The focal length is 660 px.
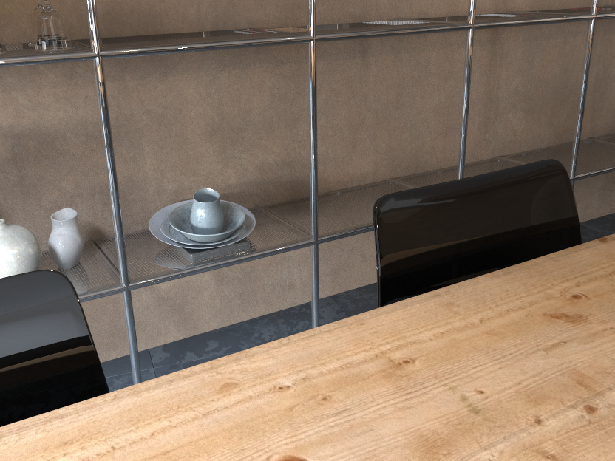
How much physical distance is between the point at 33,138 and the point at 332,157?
3.27 ft

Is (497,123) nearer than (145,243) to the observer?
No

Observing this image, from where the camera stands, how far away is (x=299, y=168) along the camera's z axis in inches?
88.9

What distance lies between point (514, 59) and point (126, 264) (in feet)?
5.91

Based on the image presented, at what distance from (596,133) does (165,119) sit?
2.07 m

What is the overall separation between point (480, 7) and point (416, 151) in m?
0.58

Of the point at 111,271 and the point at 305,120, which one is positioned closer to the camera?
the point at 111,271

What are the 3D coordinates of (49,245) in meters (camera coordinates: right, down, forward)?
(-0.69, 0.04, 1.72)

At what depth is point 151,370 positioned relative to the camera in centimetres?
204

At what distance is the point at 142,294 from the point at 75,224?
42 cm

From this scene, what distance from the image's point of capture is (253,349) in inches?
30.6

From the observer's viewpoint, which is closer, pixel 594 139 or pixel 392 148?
pixel 392 148

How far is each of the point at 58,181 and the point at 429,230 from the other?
1.21 meters

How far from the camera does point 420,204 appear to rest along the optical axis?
3.39ft

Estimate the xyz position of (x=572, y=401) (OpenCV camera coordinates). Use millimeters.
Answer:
(269, 174, 678)

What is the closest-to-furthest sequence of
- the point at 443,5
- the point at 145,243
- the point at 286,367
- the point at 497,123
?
the point at 286,367 → the point at 145,243 → the point at 443,5 → the point at 497,123

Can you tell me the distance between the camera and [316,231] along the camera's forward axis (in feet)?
6.23

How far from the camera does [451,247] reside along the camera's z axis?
107cm

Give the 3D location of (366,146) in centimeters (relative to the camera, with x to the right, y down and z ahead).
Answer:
(21, -30, 238)

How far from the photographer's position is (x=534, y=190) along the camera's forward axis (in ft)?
3.78

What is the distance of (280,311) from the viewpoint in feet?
7.85

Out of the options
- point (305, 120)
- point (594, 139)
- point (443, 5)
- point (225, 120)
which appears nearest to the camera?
point (225, 120)

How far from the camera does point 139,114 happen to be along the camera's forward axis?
6.25 feet
